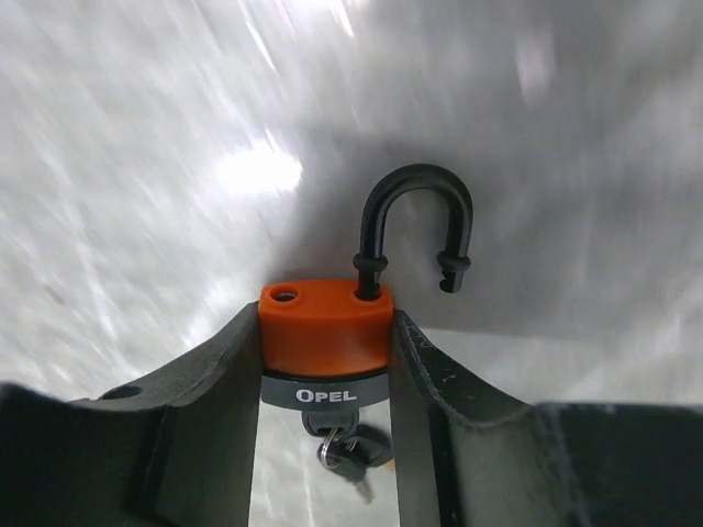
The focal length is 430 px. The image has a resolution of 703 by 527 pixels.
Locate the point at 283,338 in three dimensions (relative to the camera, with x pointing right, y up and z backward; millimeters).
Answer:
(-20, -22, -129)

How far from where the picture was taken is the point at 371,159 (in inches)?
4.89

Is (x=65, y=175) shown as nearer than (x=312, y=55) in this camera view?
No

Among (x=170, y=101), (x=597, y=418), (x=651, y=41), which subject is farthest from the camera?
(x=170, y=101)

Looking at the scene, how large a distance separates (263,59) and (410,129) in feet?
0.143

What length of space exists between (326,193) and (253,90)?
0.036m

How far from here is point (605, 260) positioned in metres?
0.130

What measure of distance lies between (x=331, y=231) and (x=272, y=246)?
2.1 cm

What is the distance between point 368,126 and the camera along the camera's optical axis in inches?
4.70

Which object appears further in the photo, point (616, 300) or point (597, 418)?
point (616, 300)

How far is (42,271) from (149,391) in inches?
4.92

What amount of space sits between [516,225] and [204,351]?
94 mm

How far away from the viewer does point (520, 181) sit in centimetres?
12.1

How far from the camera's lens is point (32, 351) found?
0.193m

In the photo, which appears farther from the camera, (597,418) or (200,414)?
(200,414)

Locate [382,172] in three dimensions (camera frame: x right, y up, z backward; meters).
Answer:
(0.010, 0.027, -0.126)

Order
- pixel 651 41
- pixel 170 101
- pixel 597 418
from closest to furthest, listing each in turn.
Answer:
pixel 597 418
pixel 651 41
pixel 170 101

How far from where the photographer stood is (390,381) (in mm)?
138

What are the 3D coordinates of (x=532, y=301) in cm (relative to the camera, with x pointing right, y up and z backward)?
(6.0, -1.2, -14.1)

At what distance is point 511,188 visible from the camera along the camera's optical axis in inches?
4.83

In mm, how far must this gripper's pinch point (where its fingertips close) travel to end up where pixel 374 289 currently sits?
26

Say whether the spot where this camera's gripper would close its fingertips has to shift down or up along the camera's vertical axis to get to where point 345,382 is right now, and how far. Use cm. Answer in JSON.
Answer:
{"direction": "down", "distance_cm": 1.8}

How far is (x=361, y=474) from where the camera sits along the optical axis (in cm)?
19.4

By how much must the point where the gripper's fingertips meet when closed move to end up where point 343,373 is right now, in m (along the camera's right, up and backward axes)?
(0.004, -0.016, 0.017)

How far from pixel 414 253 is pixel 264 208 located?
0.050m

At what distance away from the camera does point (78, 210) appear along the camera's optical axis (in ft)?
0.485

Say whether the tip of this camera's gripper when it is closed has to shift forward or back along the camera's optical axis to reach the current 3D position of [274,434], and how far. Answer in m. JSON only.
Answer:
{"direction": "forward", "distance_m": 0.049}
